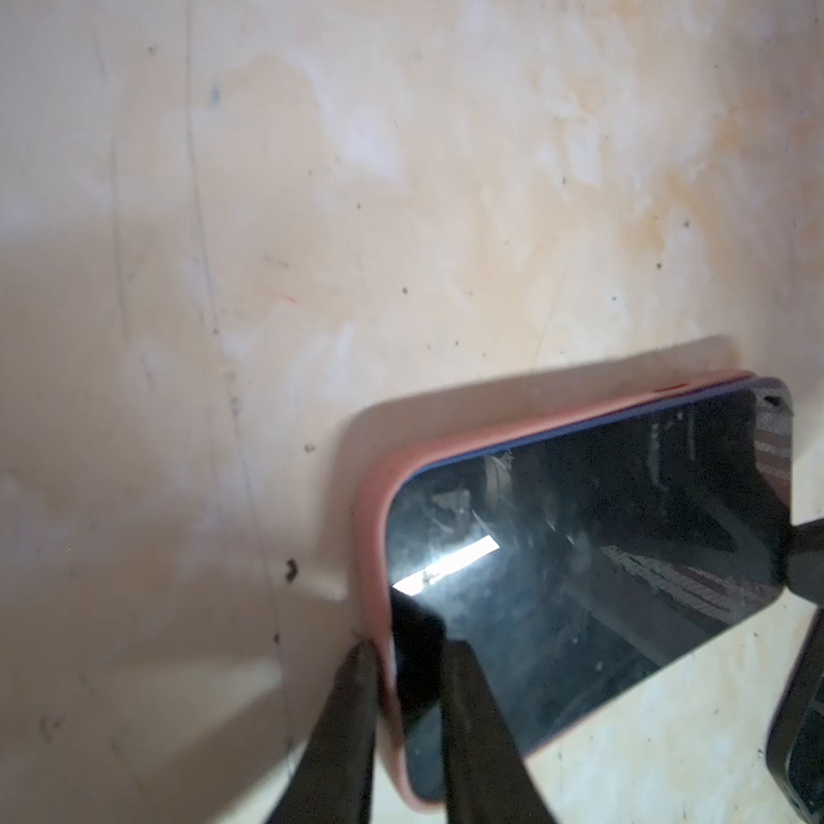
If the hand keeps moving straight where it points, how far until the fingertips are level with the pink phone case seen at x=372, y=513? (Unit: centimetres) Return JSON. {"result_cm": 1.0}
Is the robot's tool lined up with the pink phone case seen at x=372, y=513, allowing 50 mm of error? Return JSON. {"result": true}
